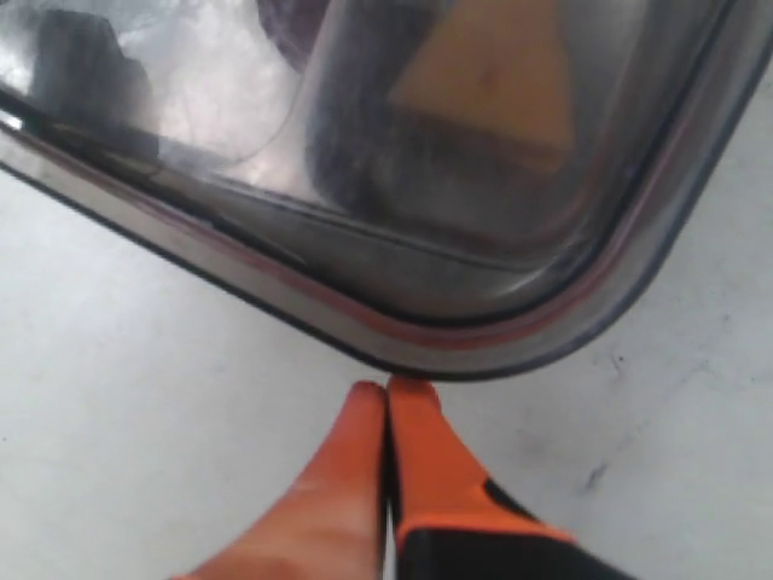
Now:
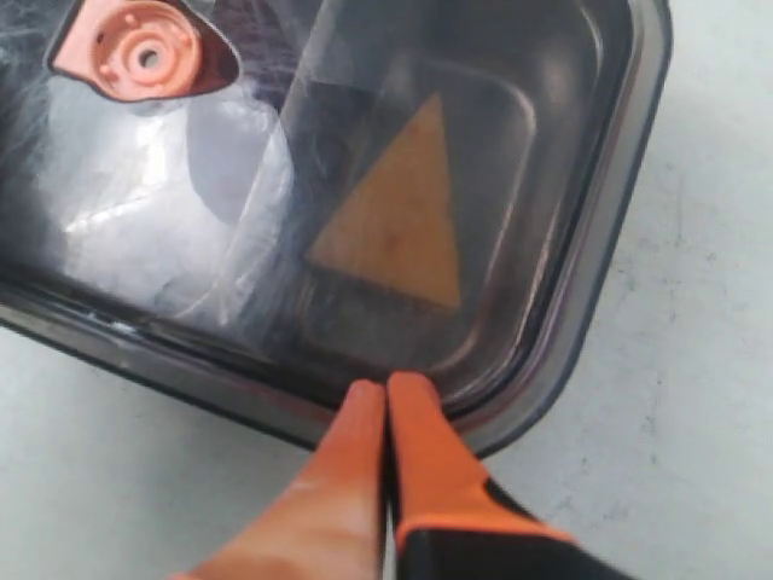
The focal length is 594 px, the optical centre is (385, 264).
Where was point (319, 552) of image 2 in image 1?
on the gripper
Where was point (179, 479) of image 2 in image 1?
[278, 344]
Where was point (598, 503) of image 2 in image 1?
[746, 363]
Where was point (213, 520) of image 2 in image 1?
[314, 384]
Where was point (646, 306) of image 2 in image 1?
out of view
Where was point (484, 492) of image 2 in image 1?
on the gripper
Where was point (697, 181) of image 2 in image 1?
out of view
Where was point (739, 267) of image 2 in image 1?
out of view
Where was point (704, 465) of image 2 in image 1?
out of view
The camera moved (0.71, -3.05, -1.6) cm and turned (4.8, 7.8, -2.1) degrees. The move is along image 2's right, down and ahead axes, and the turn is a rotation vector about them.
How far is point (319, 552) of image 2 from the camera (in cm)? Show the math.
Same point in image 1: it moves with the camera, so can't triangulate
Estimated depth ≈ 6.4 cm
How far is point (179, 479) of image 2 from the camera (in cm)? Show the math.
Same point in image 1: (278, 344)
Lens distortion: small
With the camera's turn undone = (278, 344) rotated by (-4.8, -7.8, 2.1) degrees = (186, 393)
Shift in y = 393 - 479 = -86 px
Pixels from centre = 393 - 264 = 129 px
Depth = (focal length × move down - pixels from centre × move ahead) / shift = (594 × (-3.05) - 129 × (-1.6)) / (-86) = (-1811.7 - (-206.4)) / (-86) = -1605.3 / (-86) = 18.7 cm
